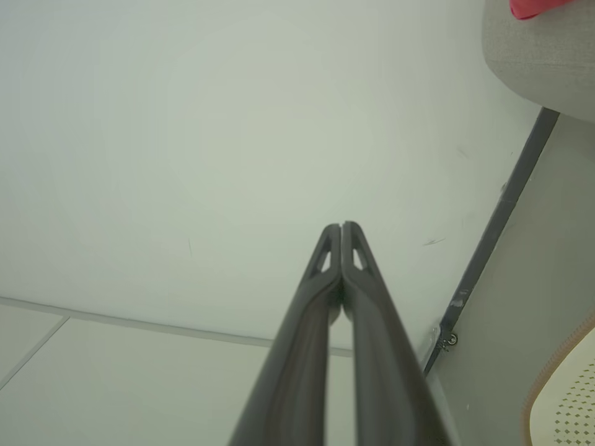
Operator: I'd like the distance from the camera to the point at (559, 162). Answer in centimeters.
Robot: about 62.0 centimeters
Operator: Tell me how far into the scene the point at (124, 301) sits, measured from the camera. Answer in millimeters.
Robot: about 1056 millimeters
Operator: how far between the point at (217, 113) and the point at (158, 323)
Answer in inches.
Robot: about 29.8 inches
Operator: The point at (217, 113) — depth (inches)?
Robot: about 28.6 inches
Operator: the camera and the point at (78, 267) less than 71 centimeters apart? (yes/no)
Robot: no
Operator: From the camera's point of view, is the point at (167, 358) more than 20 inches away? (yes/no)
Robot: yes
